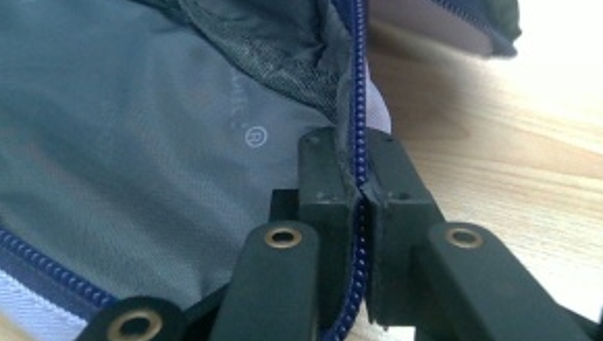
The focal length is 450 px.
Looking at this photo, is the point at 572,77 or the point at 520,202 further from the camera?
the point at 572,77

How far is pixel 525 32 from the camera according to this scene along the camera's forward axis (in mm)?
202

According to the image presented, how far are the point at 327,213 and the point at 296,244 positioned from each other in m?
0.011

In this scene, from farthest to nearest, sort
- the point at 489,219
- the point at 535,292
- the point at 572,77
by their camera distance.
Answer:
the point at 572,77
the point at 489,219
the point at 535,292

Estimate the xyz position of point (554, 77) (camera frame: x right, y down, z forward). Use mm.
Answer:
(108, -40, 189)

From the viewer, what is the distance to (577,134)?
175 mm

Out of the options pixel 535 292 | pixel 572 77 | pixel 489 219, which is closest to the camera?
pixel 535 292

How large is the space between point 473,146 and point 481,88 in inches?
1.18

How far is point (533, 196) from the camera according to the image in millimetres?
165

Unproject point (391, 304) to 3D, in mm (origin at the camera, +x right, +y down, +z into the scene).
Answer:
(16, 23, 80)

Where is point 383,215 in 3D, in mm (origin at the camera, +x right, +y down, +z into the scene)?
(14, 7, 77)

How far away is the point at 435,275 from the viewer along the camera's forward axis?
0.066 metres

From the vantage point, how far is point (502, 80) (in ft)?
0.628

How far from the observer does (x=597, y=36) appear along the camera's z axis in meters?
0.197

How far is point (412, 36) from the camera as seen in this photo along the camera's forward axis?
209mm

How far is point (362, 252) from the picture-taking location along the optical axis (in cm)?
8.5

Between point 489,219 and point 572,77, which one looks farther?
point 572,77

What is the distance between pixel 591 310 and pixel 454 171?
62mm

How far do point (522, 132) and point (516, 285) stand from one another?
0.445 ft

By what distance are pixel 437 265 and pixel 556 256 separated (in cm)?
11.1

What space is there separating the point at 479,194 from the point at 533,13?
0.336 ft

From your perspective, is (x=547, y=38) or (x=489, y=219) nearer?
(x=489, y=219)

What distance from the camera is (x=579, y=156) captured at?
0.170 meters
